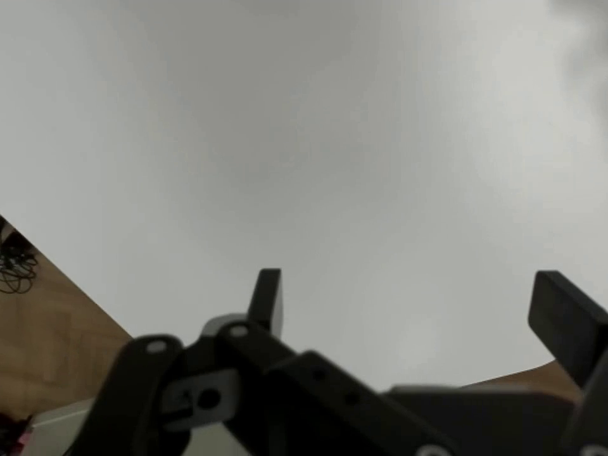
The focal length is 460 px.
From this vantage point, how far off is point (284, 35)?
37.7 cm.

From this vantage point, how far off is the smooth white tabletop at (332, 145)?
43.5 cm.

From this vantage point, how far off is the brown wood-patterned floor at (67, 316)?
190.9 cm.

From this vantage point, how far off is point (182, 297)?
56.7 cm.

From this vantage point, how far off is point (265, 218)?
49.0 cm.

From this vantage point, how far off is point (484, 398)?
9.3 cm.

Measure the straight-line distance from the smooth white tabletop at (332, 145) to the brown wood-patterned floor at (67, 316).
182.1 cm.

